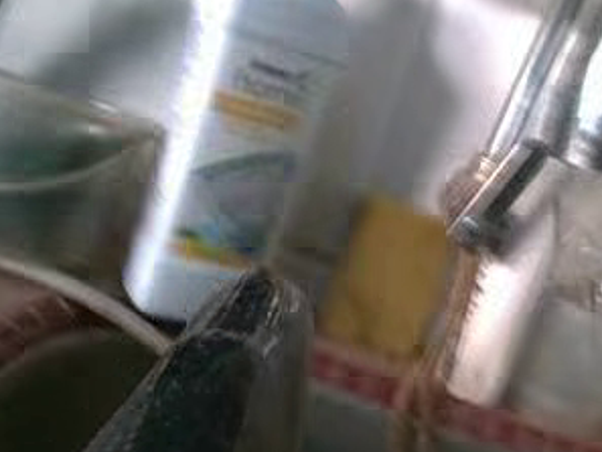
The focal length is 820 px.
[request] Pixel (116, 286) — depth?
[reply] 48.2 centimeters.
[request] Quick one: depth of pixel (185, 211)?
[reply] 45.2 centimeters.
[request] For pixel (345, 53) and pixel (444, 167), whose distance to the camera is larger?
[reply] Pixel (444, 167).
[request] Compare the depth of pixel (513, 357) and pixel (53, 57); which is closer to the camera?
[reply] Pixel (513, 357).
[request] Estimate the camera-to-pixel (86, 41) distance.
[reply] 54.6 centimeters.
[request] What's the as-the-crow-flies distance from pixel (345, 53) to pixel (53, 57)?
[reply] 20.9 centimeters.
